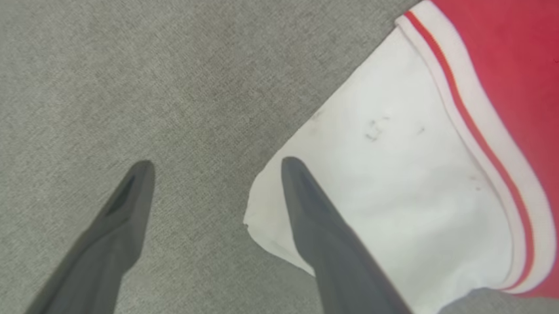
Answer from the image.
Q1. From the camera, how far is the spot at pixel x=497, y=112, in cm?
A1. 16.4 cm

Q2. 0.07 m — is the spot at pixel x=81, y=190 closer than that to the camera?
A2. no

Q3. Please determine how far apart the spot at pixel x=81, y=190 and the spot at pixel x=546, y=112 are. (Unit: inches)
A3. 9.4 in

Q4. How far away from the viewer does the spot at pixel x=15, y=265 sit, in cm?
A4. 16.6 cm

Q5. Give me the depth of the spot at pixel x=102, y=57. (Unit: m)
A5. 0.168 m

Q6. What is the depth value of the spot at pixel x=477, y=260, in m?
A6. 0.165 m

